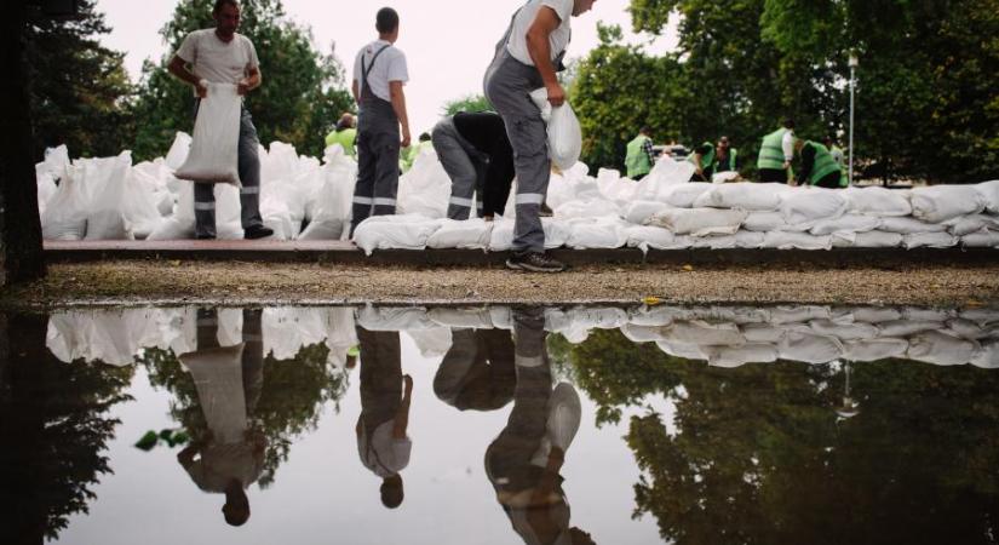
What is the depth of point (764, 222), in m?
6.715
